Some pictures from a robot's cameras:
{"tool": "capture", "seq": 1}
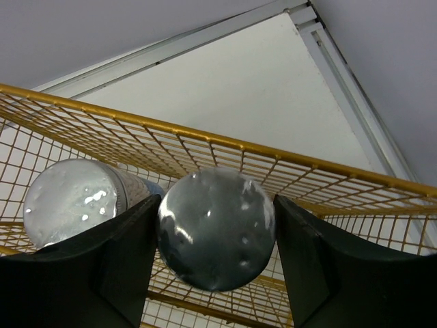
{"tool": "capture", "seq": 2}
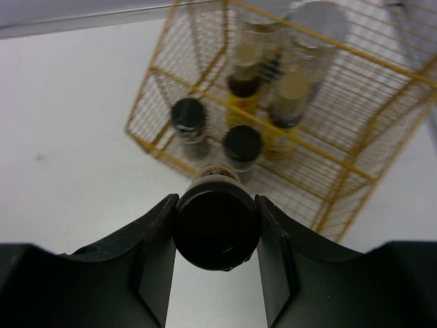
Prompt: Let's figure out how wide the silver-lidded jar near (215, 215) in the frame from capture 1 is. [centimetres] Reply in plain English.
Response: The silver-lidded jar near (215, 215) in the frame from capture 1: about 5.1 centimetres.

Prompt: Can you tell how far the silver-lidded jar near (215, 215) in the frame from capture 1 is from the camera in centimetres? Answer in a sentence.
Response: Its depth is about 11.1 centimetres.

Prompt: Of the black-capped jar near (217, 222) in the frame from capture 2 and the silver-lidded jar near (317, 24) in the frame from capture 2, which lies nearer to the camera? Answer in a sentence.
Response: The closer one is the black-capped jar.

